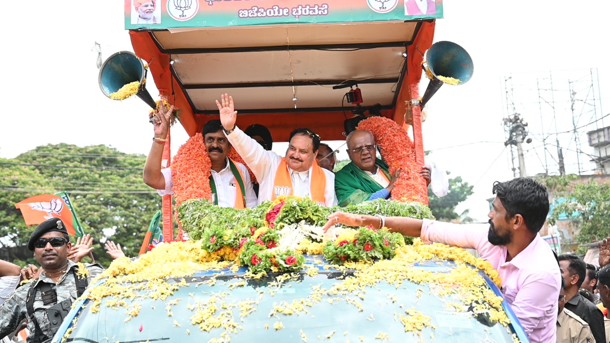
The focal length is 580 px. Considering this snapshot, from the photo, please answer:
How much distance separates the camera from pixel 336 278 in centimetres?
305

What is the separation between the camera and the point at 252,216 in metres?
4.46

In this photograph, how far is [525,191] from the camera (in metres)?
3.24

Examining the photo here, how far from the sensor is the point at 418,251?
3.67 meters

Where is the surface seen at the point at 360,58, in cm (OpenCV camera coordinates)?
(58, -117, 598)

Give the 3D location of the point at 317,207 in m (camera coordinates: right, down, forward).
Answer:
(0.09, 0.25, 4.06)

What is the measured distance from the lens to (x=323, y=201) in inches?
218

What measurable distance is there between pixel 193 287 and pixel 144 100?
2799 millimetres

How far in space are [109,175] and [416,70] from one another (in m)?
24.7

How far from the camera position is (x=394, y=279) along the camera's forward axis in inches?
121

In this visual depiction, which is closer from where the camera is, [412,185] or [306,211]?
[306,211]

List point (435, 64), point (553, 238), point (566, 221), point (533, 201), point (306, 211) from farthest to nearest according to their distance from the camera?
point (566, 221)
point (553, 238)
point (435, 64)
point (306, 211)
point (533, 201)

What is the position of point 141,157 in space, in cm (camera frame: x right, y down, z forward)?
(-854, -71, 3017)

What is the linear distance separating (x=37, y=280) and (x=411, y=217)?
9.62 ft

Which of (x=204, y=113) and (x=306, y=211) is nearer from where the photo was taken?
(x=306, y=211)

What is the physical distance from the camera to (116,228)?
26.1 meters

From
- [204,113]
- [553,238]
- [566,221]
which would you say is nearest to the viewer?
[204,113]

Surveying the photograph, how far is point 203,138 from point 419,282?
3.38m

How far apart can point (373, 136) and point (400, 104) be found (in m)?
0.83

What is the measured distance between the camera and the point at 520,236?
3320mm

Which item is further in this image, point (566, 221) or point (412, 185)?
point (566, 221)

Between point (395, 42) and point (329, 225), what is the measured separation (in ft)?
8.76

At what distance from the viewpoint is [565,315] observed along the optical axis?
15.4 ft
